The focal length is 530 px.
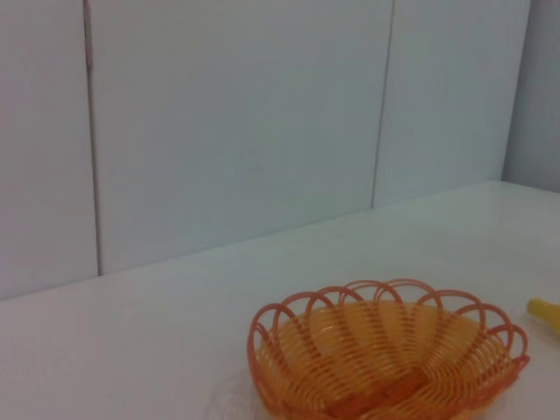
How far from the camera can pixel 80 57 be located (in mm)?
430

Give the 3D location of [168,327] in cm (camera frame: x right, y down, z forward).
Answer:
(-8.2, 8.9, 41.3)

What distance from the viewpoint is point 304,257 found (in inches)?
22.15

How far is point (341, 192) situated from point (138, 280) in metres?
0.306

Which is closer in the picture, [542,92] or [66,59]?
[66,59]

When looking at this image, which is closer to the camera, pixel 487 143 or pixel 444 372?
pixel 444 372

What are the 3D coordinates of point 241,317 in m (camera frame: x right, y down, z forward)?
(-0.027, 0.085, 0.434)

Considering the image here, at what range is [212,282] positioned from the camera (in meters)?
0.493

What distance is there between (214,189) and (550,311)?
32.5 cm

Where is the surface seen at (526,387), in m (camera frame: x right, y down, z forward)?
(0.168, 0.117, 0.359)

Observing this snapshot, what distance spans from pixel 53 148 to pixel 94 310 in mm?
136

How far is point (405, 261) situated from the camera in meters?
0.564

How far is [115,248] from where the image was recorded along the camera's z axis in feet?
1.634

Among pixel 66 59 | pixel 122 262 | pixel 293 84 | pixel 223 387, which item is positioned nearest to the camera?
pixel 223 387

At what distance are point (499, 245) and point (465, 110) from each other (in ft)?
0.939

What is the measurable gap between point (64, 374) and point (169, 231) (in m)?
0.203

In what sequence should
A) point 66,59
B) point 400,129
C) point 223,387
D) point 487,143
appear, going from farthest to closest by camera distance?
point 487,143, point 400,129, point 66,59, point 223,387

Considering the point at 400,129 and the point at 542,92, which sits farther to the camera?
the point at 542,92

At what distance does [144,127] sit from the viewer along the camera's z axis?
1.585ft

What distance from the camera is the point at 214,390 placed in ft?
1.117

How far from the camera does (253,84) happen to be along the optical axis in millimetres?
549

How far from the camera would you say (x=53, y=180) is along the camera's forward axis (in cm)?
44.4

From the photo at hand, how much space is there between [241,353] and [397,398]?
0.113m
